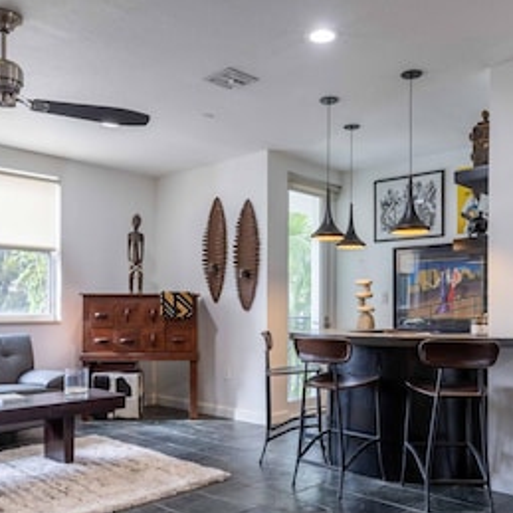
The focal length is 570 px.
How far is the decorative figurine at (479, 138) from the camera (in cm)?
394.9
